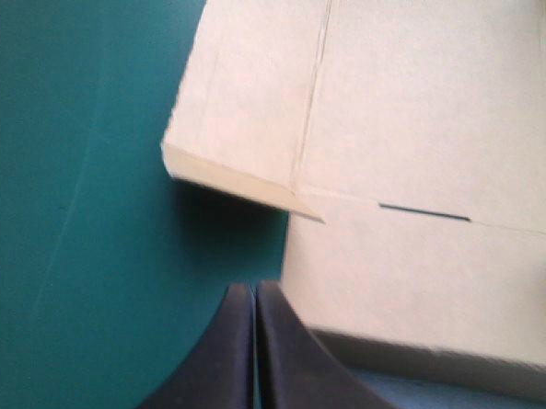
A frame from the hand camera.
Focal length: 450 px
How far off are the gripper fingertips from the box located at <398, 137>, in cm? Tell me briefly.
Distance from the claw tips to the box located at <398, 137> is estimated at 25.2cm.

